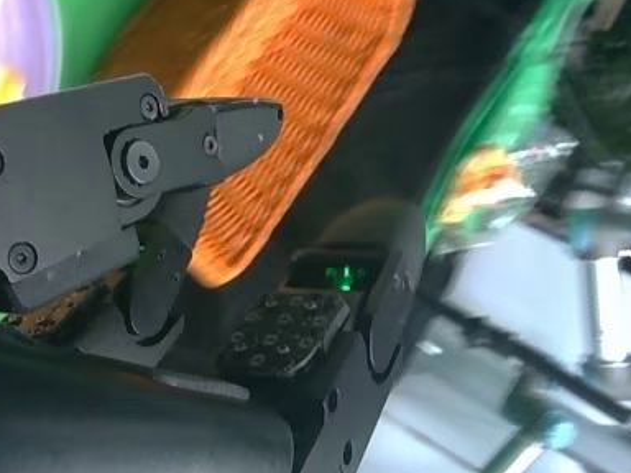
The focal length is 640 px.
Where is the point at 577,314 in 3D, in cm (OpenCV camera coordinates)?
(80.8, 24.2, 196.1)

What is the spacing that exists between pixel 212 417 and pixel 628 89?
4.70 m

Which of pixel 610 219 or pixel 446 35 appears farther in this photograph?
pixel 610 219

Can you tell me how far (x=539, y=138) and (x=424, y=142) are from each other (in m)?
0.20

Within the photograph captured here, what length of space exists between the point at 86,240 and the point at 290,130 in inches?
16.51

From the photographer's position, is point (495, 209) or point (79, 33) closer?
point (79, 33)

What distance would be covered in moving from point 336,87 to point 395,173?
1.619 feet

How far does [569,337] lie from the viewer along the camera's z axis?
1941 mm

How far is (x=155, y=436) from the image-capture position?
0.08 m

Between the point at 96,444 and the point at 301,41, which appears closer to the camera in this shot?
the point at 96,444

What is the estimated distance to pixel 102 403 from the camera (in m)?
0.07

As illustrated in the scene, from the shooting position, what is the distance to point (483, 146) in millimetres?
1061

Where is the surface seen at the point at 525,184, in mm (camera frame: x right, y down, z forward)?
(340, -83, 1044)

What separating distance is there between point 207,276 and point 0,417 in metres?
0.40

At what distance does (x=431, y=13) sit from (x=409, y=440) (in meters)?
1.27

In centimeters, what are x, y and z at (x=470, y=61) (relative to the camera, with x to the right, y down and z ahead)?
(24.9, -28.1, 104.0)

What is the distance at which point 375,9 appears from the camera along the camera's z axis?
53.3 cm

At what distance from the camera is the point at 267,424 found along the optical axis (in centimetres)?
9.6

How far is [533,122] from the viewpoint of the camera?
1.09 m

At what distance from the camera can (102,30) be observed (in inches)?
14.33

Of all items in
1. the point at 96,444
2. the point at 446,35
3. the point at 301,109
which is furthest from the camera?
the point at 446,35

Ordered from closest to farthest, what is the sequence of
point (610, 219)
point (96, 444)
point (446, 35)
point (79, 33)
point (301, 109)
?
point (96, 444) < point (79, 33) < point (301, 109) < point (446, 35) < point (610, 219)

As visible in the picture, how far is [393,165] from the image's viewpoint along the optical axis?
1.02 meters
